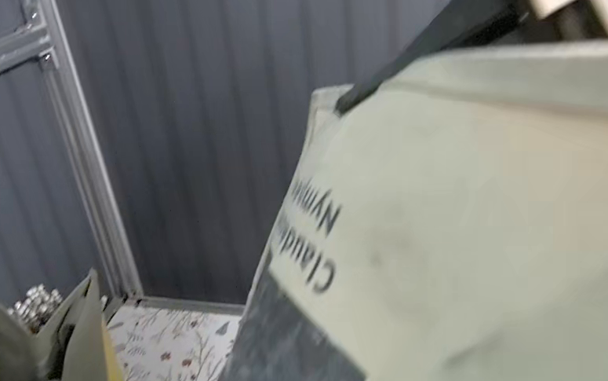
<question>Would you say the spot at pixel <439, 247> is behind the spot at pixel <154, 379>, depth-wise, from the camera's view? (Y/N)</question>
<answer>N</answer>
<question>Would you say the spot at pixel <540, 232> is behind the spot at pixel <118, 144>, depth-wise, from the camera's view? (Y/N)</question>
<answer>N</answer>
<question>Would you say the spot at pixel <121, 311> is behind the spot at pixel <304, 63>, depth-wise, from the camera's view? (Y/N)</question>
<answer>Y</answer>
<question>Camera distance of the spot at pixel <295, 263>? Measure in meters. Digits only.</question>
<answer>0.203</answer>
